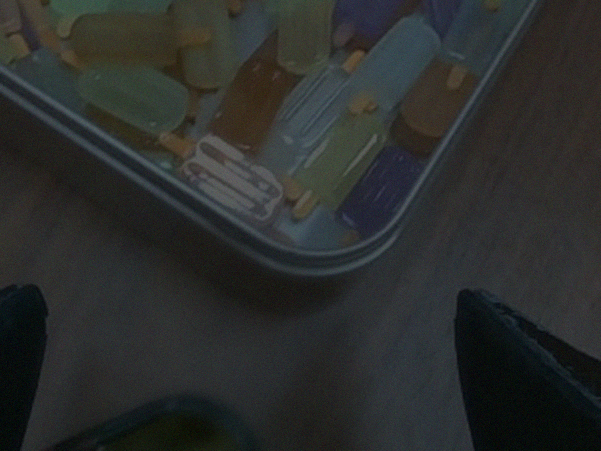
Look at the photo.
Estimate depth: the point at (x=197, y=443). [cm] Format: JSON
{"answer_cm": 18.7}
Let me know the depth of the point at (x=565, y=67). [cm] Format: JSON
{"answer_cm": 22.7}
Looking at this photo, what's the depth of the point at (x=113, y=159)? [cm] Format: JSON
{"answer_cm": 15.8}
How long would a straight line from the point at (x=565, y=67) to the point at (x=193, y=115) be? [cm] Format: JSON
{"answer_cm": 11.0}
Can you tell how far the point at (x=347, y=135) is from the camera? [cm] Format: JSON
{"answer_cm": 20.8}
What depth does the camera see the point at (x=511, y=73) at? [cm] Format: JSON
{"answer_cm": 22.5}
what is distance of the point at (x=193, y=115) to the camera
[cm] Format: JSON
{"answer_cm": 20.4}
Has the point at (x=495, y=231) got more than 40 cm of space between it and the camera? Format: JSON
{"answer": false}
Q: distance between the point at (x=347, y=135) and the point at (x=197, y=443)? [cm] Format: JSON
{"answer_cm": 8.7}
